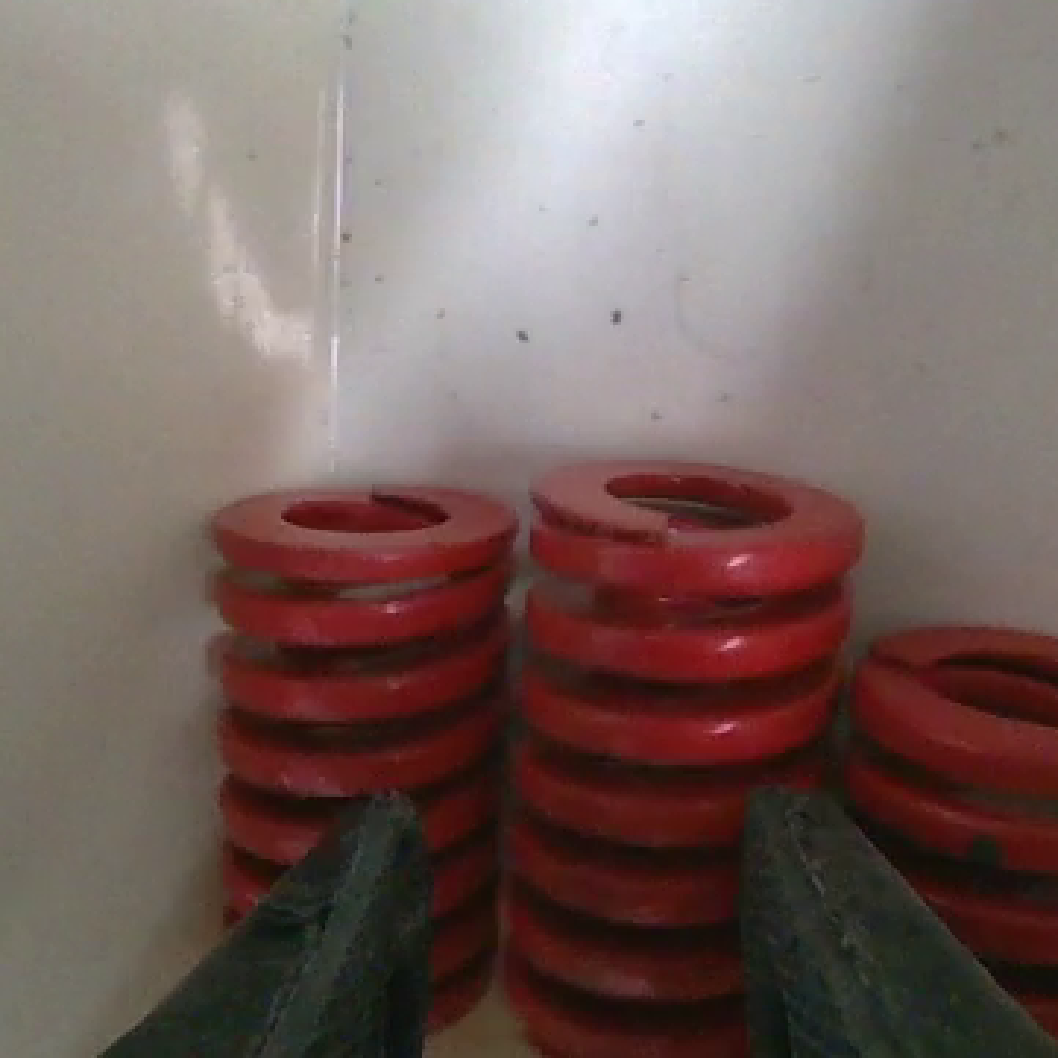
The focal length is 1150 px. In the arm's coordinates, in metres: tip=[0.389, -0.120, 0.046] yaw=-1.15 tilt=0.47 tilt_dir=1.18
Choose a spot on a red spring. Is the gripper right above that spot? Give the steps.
Red spring: pixel (687, 611)
Going straight down, the gripper lands at: (642, 858)
Error right in the picture ~ 0.004 m
Error up in the picture ~ 0.023 m
Picture right, in the arm's axes = (cos(yaw), sin(yaw)) = (cos(-1.15), sin(-1.15)) = (0.408, -0.913)
Picture up, in the arm's axes = (-sin(yaw), cos(yaw)) = (0.913, 0.408)
Move = error right * picture right + error up * picture up = 0.004 * (0.408, -0.913) + 0.023 * (0.913, 0.408) = (0.023, 0.006) m
Goal = tip + move = (0.389, -0.120) + (0.023, 0.006) = (0.412, -0.114) m
Distance to move = sqrt(0.023**2 + 0.006**2) = 0.024 m
Lined up (within 0.02 m)? 0.024 >= 0.02, so no
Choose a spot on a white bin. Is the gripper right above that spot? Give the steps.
White bin: pixel (1000, 165)
Going straight down, the gripper lands at: (642, 858)
Error right in the picture ~ 0.030 m
Error up in the picture ~ 0.063 m
Picture right, in the arm's axes = (cos(yaw), sin(yaw)) = (cos(-1.15), sin(-1.15)) = (0.408, -0.913)
Picture up, in the arm's axes = (-sin(yaw), cos(yaw)) = (0.913, 0.408)
Move = error right * picture right + error up * picture up = 0.030 * (0.408, -0.913) + 0.063 * (0.913, 0.408) = (0.070, -0.002) m
Goal = tip + move = (0.389, -0.120) + (0.070, -0.002) = (0.459, -0.122) m
Distance to move = sqrt(0.070**2 + (-0.002)**2) = 0.070 m
Lined up (within 0.02 m)? 0.070 >= 0.02, so no
